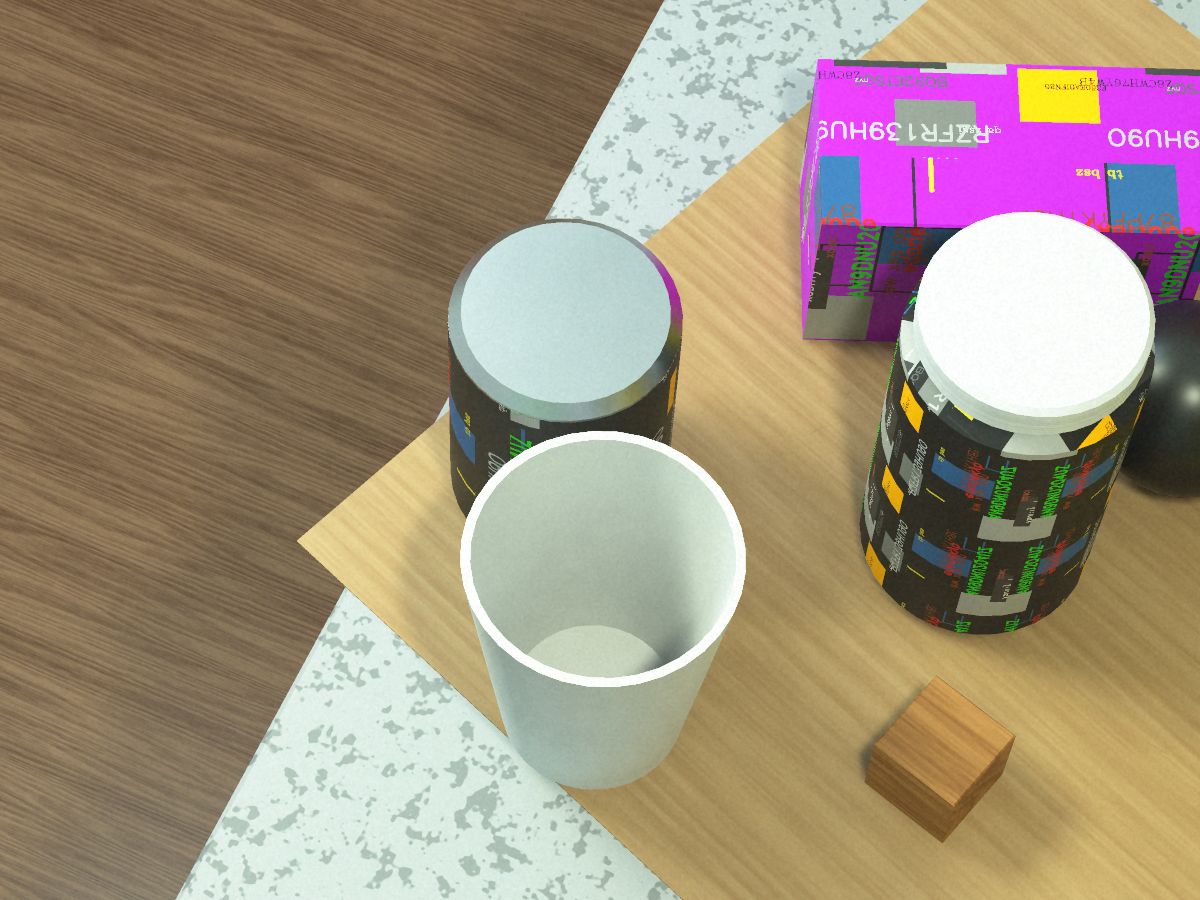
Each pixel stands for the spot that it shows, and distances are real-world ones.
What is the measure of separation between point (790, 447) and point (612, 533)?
0.108 m

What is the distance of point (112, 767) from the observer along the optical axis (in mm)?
1785

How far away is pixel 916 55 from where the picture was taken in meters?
1.238

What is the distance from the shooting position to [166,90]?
199.1 centimetres

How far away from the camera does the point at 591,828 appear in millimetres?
1091

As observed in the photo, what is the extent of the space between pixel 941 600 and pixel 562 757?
5.44 inches

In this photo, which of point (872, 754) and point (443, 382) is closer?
point (872, 754)

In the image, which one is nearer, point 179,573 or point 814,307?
point 814,307

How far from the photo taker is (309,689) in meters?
1.111

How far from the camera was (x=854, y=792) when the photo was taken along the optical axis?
1.099 m

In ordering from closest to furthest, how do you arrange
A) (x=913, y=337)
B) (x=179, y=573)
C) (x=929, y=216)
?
(x=913, y=337)
(x=929, y=216)
(x=179, y=573)

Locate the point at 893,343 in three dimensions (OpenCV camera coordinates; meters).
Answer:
(0.103, -0.037, 1.180)

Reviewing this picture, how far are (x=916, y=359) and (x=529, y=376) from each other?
0.394 feet

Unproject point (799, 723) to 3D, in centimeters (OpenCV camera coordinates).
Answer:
(6.6, 9.0, 111.0)

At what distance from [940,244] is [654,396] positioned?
0.130m

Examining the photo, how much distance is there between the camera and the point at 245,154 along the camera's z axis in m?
1.971

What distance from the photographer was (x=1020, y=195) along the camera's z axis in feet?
3.670
